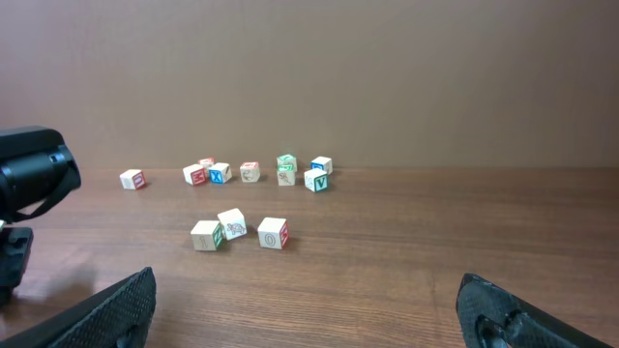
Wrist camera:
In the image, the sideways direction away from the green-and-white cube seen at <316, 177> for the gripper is left.
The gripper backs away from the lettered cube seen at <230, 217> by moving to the right.
